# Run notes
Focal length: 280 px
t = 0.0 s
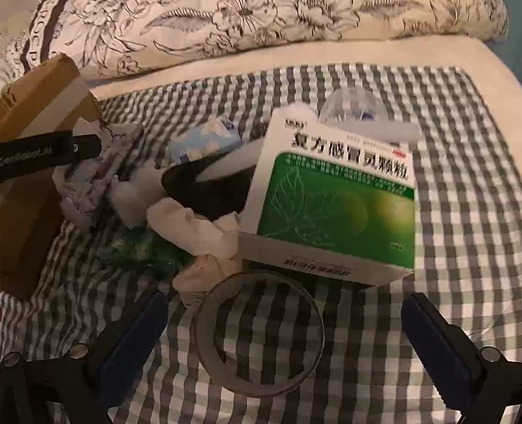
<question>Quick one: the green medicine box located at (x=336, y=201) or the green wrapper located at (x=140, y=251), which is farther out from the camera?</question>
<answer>the green wrapper</answer>
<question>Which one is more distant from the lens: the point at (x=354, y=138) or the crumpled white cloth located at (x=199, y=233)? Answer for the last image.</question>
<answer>the crumpled white cloth located at (x=199, y=233)</answer>
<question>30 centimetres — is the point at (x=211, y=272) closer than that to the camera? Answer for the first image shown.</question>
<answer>yes</answer>
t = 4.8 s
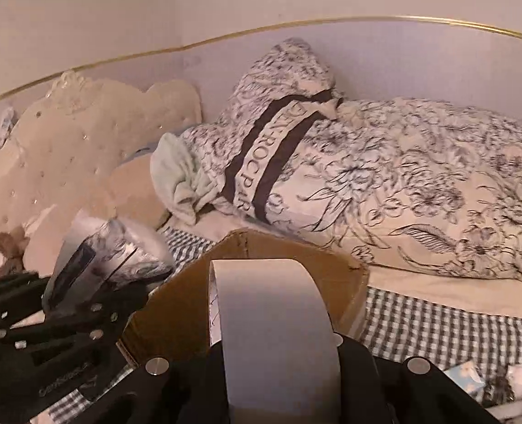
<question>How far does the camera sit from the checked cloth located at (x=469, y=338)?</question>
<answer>33.1 centimetres</answer>
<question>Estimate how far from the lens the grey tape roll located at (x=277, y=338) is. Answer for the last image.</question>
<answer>7.9 centimetres</answer>
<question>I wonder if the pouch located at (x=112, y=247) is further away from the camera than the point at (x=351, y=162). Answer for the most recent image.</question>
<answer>no</answer>
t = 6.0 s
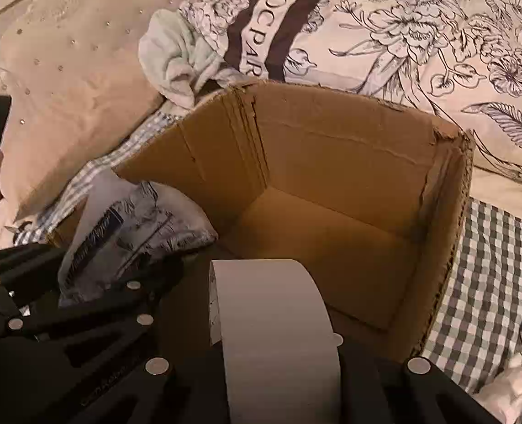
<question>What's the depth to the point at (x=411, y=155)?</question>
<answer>19.9 centimetres</answer>
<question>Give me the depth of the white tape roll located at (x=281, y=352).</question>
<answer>7.6 centimetres</answer>
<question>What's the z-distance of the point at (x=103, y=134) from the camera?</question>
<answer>48.8 centimetres</answer>
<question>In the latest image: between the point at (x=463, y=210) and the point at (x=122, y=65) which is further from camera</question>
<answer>the point at (x=122, y=65)</answer>
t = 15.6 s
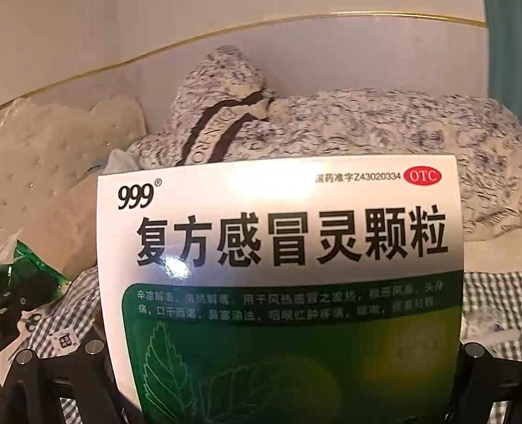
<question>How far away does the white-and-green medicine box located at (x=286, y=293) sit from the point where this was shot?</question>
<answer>6.7 centimetres</answer>
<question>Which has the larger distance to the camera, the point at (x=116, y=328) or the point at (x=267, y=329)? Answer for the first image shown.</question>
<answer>the point at (x=267, y=329)</answer>
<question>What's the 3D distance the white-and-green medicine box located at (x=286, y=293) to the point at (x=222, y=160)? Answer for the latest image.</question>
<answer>62.5 centimetres</answer>
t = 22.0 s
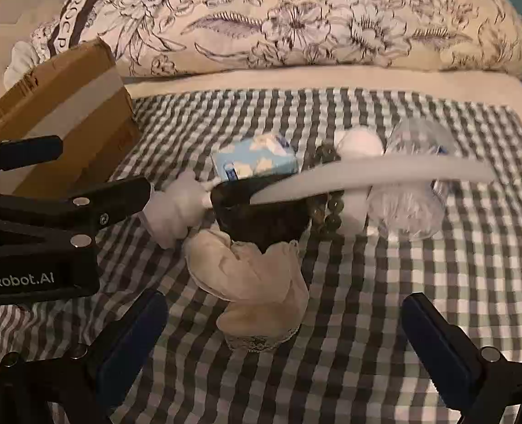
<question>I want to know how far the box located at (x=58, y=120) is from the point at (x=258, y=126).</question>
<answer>22.5 centimetres</answer>
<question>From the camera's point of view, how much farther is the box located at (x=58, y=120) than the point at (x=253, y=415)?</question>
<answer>7.3 centimetres</answer>
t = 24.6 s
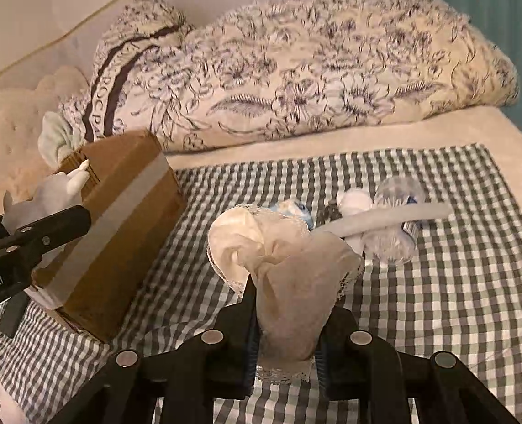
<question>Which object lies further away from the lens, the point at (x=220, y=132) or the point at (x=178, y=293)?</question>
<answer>the point at (x=220, y=132)</answer>
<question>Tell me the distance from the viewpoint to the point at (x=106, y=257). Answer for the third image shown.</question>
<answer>15.0 centimetres</answer>
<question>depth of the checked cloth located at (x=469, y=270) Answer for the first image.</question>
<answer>17.0 centimetres</answer>
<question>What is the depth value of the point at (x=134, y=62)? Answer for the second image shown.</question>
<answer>136.3 centimetres</answer>
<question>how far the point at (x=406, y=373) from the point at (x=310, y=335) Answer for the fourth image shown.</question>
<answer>3.0 centimetres</answer>
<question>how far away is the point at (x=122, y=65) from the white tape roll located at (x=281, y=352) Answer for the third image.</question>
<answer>71.9 centimetres</answer>
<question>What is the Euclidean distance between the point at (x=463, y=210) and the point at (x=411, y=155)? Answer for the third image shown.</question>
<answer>9.5 centimetres</answer>
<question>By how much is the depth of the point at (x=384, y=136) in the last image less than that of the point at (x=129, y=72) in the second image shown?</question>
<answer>88.2 centimetres</answer>
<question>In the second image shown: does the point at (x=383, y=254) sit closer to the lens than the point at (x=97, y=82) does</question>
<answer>yes</answer>
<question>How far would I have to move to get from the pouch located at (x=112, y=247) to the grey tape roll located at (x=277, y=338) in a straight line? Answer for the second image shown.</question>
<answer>15.2 centimetres</answer>
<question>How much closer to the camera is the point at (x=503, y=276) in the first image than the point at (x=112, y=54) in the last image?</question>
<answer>46.1 centimetres</answer>
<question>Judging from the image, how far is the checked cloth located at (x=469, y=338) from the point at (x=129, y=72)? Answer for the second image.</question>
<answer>180.8 centimetres</answer>
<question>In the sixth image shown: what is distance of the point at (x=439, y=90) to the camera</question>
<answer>43.4 centimetres</answer>
